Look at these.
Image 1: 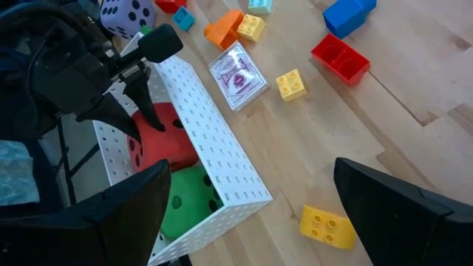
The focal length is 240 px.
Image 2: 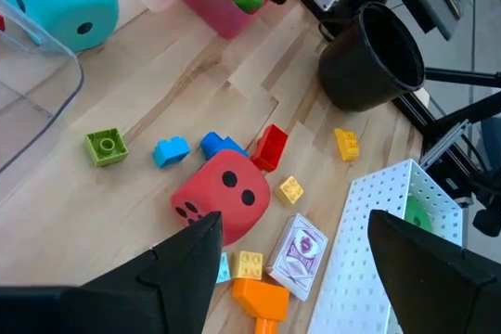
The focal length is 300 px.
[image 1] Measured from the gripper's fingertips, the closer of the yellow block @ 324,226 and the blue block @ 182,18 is the yellow block.
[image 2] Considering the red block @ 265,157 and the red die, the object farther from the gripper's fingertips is the red block.
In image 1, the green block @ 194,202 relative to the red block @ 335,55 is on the left.
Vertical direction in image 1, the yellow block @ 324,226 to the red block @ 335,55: up.
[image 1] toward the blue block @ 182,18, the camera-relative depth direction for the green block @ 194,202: farther
